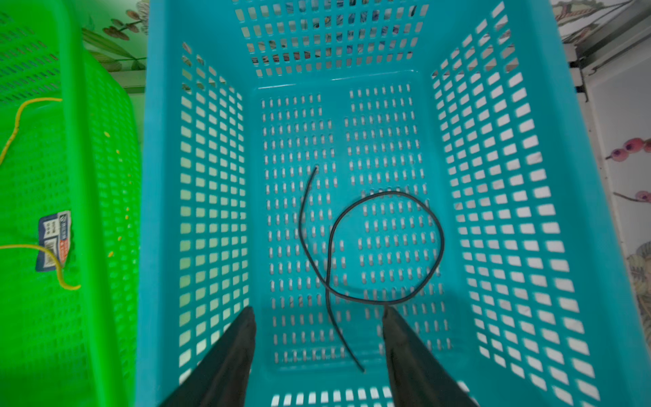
[request] hey which is nearer the gripper tips, the green basket at (71, 167) or the perforated blue basket at (421, 96)?
A: the green basket
B: the perforated blue basket
[reply] A
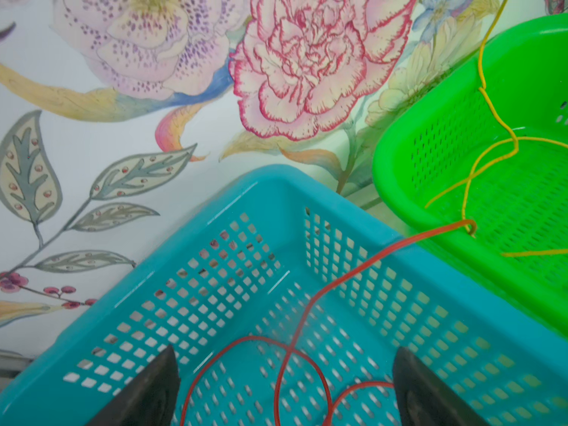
[request] hey which is nearer the gripper tips, the green basket at (565, 66) or the perforated blue basket at (227, 282)?
A: the perforated blue basket
B: the green basket
[reply] A
